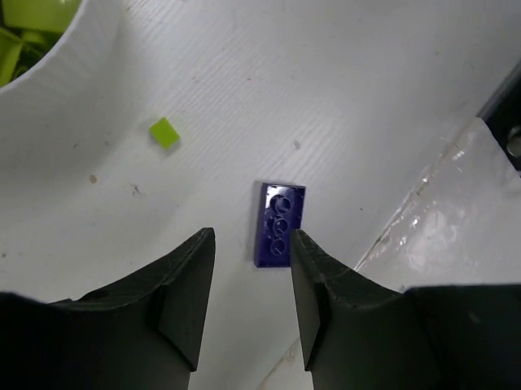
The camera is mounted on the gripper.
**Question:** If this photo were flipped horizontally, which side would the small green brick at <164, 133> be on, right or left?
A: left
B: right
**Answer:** B: right

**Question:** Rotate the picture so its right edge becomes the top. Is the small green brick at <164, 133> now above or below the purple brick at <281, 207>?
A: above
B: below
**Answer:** B: below

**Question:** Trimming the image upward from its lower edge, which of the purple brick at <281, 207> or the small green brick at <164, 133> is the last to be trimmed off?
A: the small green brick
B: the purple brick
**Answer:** A: the small green brick

